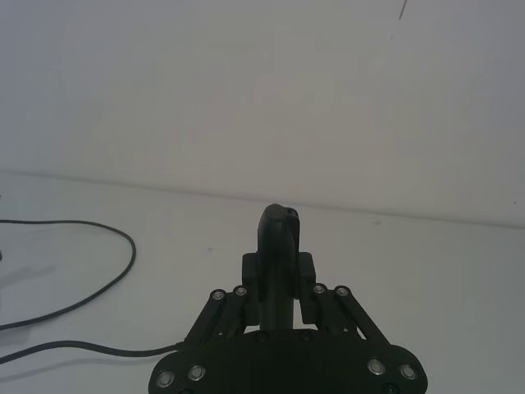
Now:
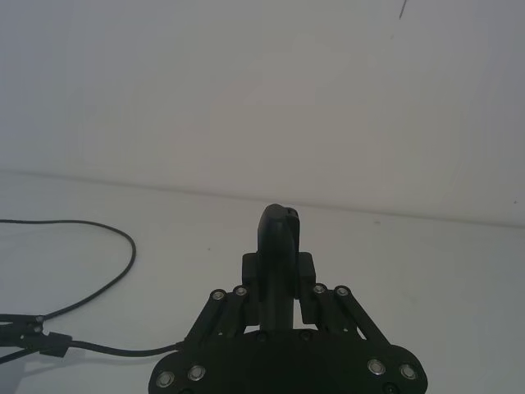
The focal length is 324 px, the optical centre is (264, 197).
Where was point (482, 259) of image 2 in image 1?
[482, 259]
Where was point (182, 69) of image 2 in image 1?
[182, 69]
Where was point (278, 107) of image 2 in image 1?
[278, 108]
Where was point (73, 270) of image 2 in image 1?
[73, 270]
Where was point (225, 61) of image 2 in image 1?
[224, 62]
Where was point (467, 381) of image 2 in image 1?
[467, 381]
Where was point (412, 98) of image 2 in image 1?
[411, 98]
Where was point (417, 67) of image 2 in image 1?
[416, 67]
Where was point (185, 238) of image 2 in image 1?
[185, 238]
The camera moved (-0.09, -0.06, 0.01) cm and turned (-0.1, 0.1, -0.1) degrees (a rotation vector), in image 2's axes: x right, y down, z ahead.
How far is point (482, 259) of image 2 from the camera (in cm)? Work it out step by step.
Match in image 1: (482, 259)
Lens distortion: small
Without the rotation = (482, 259) rotated by (0.1, -0.1, 0.1) degrees = (481, 259)
Shift in x = 481 - 482 = -1 px, too small to triangulate
Depth by eye ~ 44.4 cm
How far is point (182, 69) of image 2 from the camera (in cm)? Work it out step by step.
Match in image 1: (182, 69)
Lens distortion: small
Without the rotation = (182, 69) rotated by (0.1, -0.1, 0.1) degrees = (182, 68)
Shift in y = 68 - 69 = -1 px, too small to triangulate
Depth by eye ~ 53.0 cm
